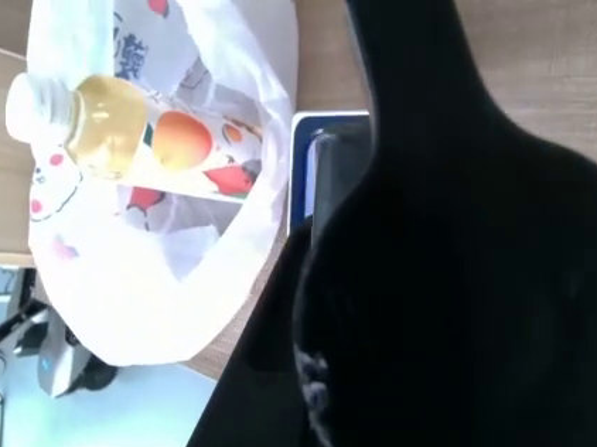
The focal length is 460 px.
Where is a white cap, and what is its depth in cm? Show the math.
Pixel: (38, 101)
Edge pixels: (6, 106), (71, 110)
Size in the image = sqrt((71 - 6)^2 + (110 - 106)^2) = 65 px
Physical size: about 3.6 cm
Distance from the camera = focal length * physical size / size in the image = 460 * 3.6 / 65 = 25.5 cm
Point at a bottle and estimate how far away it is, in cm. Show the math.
Pixel: (136, 142)
Edge pixels: (119, 182), (143, 92)
Size in the image = sqrt((143 - 119)^2 + (182 - 92)^2) = 93 px
Physical size: about 5.8 cm
Distance from the camera = focal length * physical size / size in the image = 460 * 5.8 / 93 = 28.7 cm
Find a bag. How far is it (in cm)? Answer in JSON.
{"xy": [152, 255], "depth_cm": 43.3}
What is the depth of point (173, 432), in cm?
160.4
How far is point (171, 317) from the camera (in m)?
0.34
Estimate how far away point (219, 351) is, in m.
0.41
